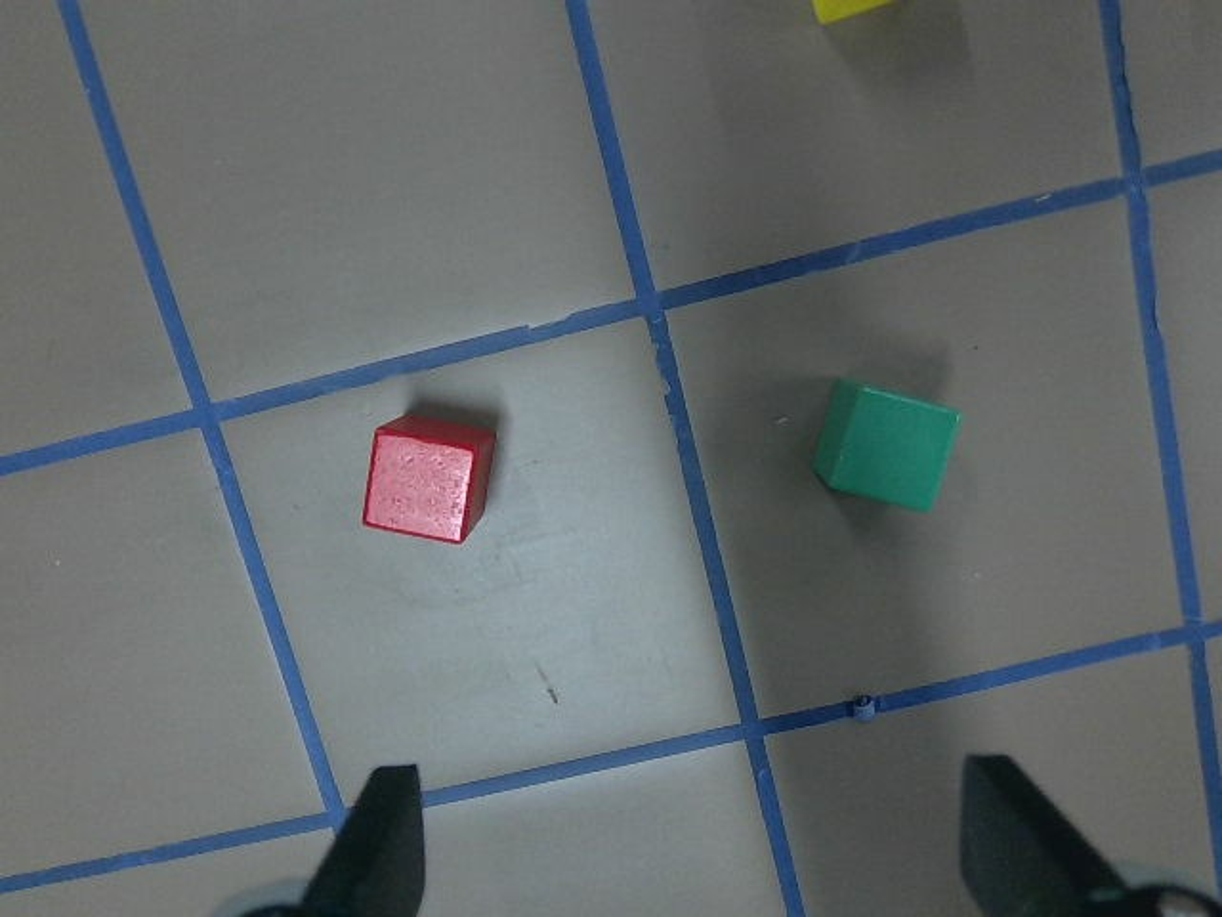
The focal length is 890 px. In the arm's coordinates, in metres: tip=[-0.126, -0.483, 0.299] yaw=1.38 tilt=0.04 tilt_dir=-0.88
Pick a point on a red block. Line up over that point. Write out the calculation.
Red block: pixel (430, 467)
Going straight down, the gripper lands at: (659, 489)
Gap right in the image ≈ -0.107 m
Gap up in the image ≈ 0.021 m
Image right, in the arm's axes = (cos(yaw), sin(yaw)) = (cos(1.38), sin(1.38)) = (0.190, 0.982)
Image up, in the arm's axes = (-sin(yaw), cos(yaw)) = (-0.982, 0.190)
Move = gap right × image right + gap up × image up = -0.107 × (0.190, 0.982) + 0.021 × (-0.982, 0.190) = (-0.041, -0.101) m
Target = tip + move = (-0.126, -0.483) + (-0.041, -0.101) = (-0.167, -0.584) m
Distance to move = √((-0.041)² + (-0.101)²) = 0.109 m
Already lined up (within 0.02 m)? 0.109 ≥ 0.02, so no
